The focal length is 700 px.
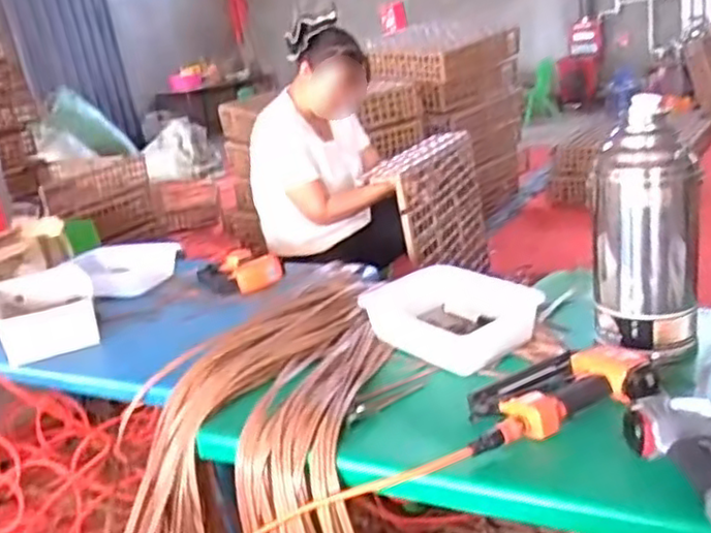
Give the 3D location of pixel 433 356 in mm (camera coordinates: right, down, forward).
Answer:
(123, 143, 1105)

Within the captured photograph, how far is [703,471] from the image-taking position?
28.89 inches

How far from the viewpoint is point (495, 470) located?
868 millimetres

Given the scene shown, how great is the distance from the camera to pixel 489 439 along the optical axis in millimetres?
858

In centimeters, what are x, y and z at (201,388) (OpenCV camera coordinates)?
(-23.8, 18.9, 108.1)

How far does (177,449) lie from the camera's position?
3.467 feet

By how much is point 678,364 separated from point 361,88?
47.89 inches

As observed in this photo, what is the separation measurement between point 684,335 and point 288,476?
60.7 cm

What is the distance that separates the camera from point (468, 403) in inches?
37.80

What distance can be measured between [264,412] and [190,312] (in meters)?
0.482

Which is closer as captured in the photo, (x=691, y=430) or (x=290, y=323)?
(x=691, y=430)

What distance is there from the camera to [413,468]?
872 mm

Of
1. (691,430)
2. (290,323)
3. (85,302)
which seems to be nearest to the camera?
(691,430)

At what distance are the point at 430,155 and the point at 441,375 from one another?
0.980 metres

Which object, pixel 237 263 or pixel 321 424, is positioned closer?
pixel 321 424

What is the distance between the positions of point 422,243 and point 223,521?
98.8 centimetres

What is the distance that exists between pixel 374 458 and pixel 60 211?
202.1 cm

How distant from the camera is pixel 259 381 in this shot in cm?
107.3

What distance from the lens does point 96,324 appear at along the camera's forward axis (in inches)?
51.86

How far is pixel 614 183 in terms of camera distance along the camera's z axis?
99.3 cm

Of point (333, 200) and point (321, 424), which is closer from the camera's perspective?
point (321, 424)

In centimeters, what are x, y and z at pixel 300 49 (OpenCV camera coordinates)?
(-14.5, -57.0, 183.5)

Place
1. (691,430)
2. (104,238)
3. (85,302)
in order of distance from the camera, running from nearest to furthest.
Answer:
(691,430), (85,302), (104,238)
